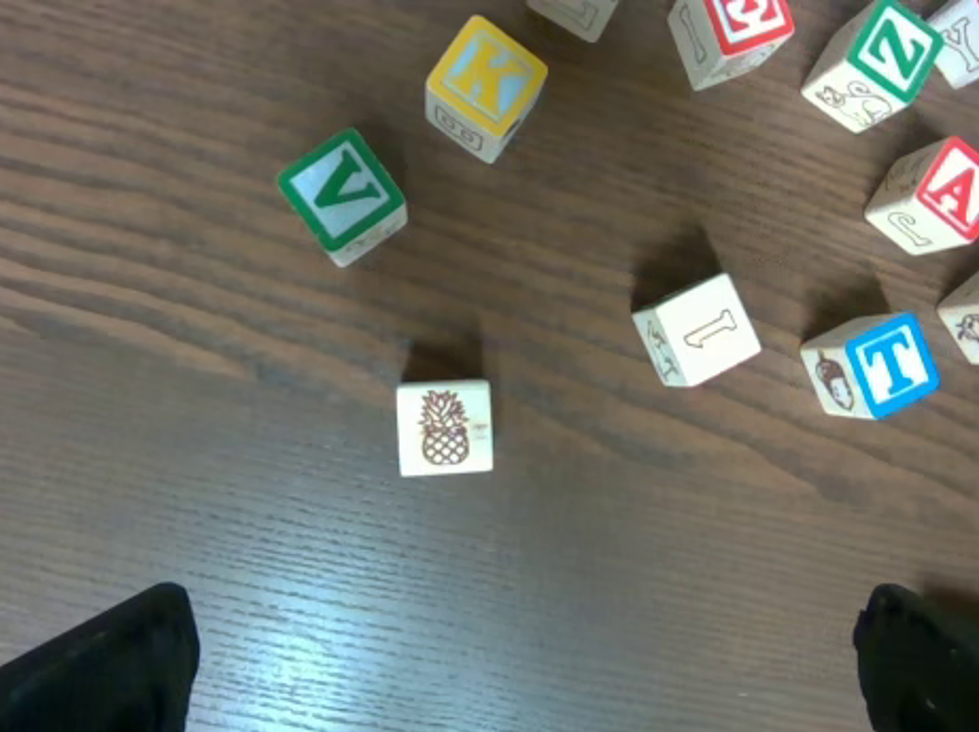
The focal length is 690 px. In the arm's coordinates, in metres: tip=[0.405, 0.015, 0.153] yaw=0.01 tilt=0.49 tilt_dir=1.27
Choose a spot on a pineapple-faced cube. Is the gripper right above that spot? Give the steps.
Pineapple-faced cube: pixel (442, 406)
Going straight down, the gripper lands at: (446, 479)
Error right in the image ≈ -0.003 m
Error up in the image ≈ 0.028 m
Image right, in the arm's axes = (cos(yaw), sin(yaw)) = (cos(0.01), sin(0.01)) = (1.000, 0.010)
Image up, in the arm's axes = (-sin(yaw), cos(yaw)) = (-0.010, 1.000)
Move = error right × image right + error up × image up = -0.003 × (1.000, 0.010) + 0.028 × (-0.010, 1.000) = (-0.003, 0.028) m
New position = tip + move = (0.405, 0.015) + (-0.003, 0.028) = (0.402, 0.043) m
Length of the move = √((-0.003)² + 0.028²) = 0.028 m
Lined up (within 0.02 m)? 0.028 ≥ 0.02, so no
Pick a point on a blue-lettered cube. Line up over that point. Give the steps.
Blue-lettered cube: pixel (867, 361)
Going straight down, the gripper lands at: (446, 479)
Error right in the image ≈ 0.146 m
Error up in the image ≈ 0.045 m
Image right, in the arm's axes = (cos(yaw), sin(yaw)) = (cos(0.01), sin(0.01)) = (1.000, 0.010)
Image up, in the arm's axes = (-sin(yaw), cos(yaw)) = (-0.010, 1.000)
Move = error right × image right + error up × image up = 0.146 × (1.000, 0.010) + 0.045 × (-0.010, 1.000) = (0.146, 0.046) m
New position = tip + move = (0.405, 0.015) + (0.146, 0.046) = (0.551, 0.061) m
Length of the move = √(0.146² + 0.046²) = 0.153 m
Lined up to begin with (within 0.02 m)? 0.153 ≥ 0.02, so no
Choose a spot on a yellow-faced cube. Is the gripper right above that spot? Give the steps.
Yellow-faced cube: pixel (485, 83)
Going straight down, the gripper lands at: (446, 479)
Error right in the image ≈ 0.009 m
Error up in the image ≈ 0.133 m
Image right, in the arm's axes = (cos(yaw), sin(yaw)) = (cos(0.01), sin(0.01)) = (1.000, 0.010)
Image up, in the arm's axes = (-sin(yaw), cos(yaw)) = (-0.010, 1.000)
Move = error right × image right + error up × image up = 0.009 × (1.000, 0.010) + 0.133 × (-0.010, 1.000) = (0.008, 0.133) m
New position = tip + move = (0.405, 0.015) + (0.008, 0.133) = (0.413, 0.148) m
Length of the move = √(0.008² + 0.133²) = 0.133 m
Lined up (within 0.02 m)? 0.133 ≥ 0.02, so no
